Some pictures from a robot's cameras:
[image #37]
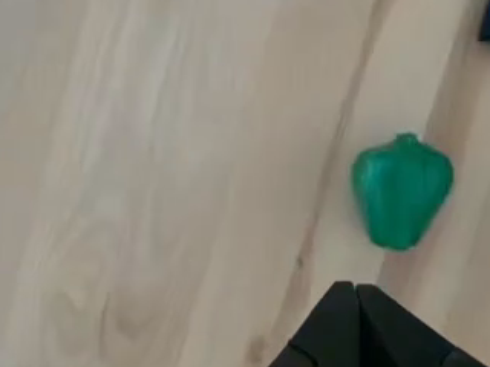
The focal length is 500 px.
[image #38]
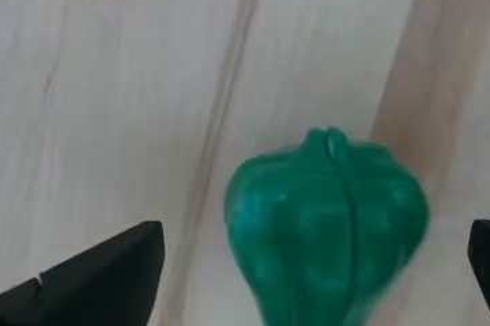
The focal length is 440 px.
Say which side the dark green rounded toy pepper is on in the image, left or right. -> right
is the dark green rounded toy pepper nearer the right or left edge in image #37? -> right
